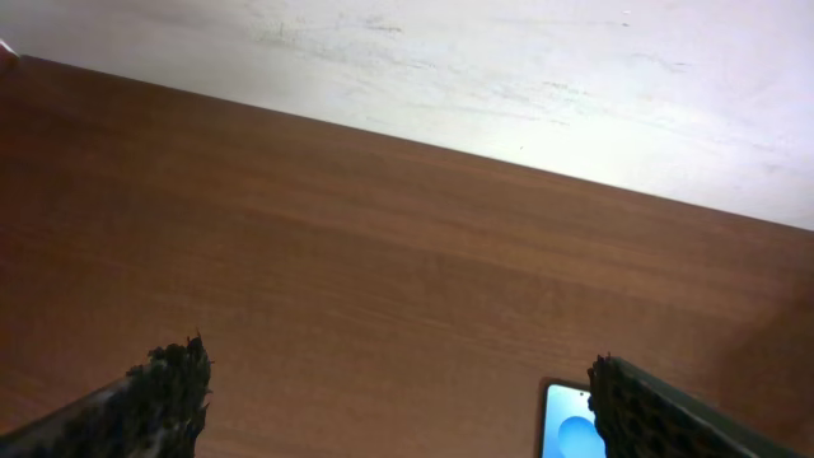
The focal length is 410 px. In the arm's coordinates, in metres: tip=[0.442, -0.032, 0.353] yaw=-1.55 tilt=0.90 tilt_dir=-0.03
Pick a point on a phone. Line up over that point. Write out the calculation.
Phone: at (572, 440)
Spot straight below the gripper: (382, 413)
Offset right in the picture ≈ 0.196 m
Offset up in the picture ≈ -0.025 m
Picture right, in the arm's axes = (cos(yaw), sin(yaw)) = (cos(-1.55), sin(-1.55)) = (0.021, -1.000)
Picture up, in the arm's axes = (-sin(yaw), cos(yaw)) = (1.000, 0.021)
Move = offset right × picture right + offset up × picture up = 0.196 × (0.021, -1.000) + (-0.025) × (1.000, 0.021) = (-0.021, -0.197) m
Goal = tip + move = (0.442, -0.032) + (-0.021, -0.197) = (0.421, -0.229) m
Distance to move = √((-0.021)² + (-0.197)²) = 0.198 m
Lined up already (within 0.02 m)? 0.198 ≥ 0.02, so no
